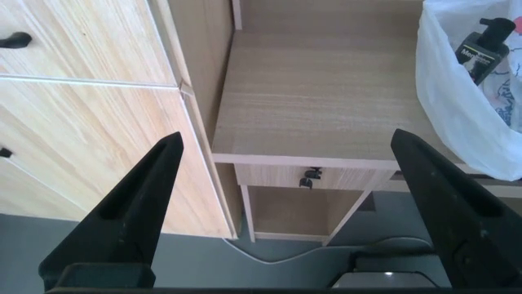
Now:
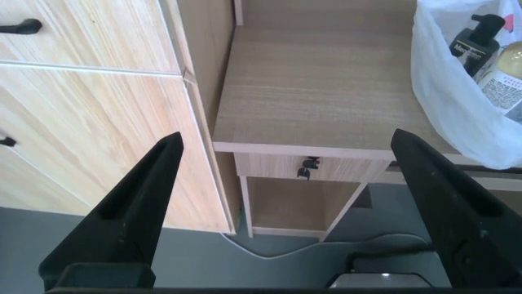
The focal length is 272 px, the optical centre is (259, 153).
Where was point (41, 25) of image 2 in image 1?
[30, 39]
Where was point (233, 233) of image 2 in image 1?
[235, 238]
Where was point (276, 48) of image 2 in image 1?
[276, 53]
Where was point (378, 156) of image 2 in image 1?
[383, 166]
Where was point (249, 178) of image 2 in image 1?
[250, 187]
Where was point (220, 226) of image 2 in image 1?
[222, 232]
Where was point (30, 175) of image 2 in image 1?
[28, 183]
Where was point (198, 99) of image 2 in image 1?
[196, 109]
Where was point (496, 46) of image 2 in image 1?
[505, 51]
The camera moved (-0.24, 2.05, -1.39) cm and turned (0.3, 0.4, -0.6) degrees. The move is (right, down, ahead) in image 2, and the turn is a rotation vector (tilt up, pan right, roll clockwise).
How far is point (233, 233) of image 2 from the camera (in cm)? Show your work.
Same point in image 1: (235, 238)
Lens distortion: small
Without the rotation = (235, 238) rotated by (-0.3, -0.4, 0.6) degrees = (232, 239)
Parallax in y = 239 - 233 = 6 px, too small to triangulate
Depth by eye ≈ 102.7 cm
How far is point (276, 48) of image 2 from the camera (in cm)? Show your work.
Same point in image 1: (276, 53)
Lens distortion: small
Without the rotation = (276, 53) rotated by (-0.3, -0.4, 0.6) degrees = (275, 55)
Parallax in y = 55 - 48 = 7 px, too small to triangulate
Depth by eye ≈ 57.5 cm
